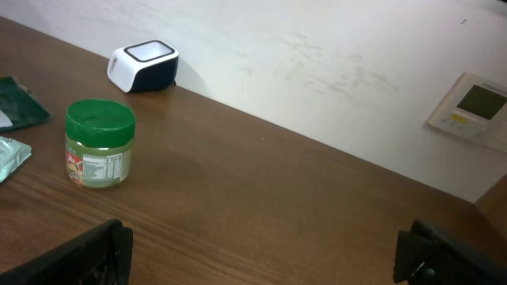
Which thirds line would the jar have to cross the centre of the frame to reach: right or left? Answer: right
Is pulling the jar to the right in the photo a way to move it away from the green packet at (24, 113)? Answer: yes
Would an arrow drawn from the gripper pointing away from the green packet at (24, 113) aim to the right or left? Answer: right
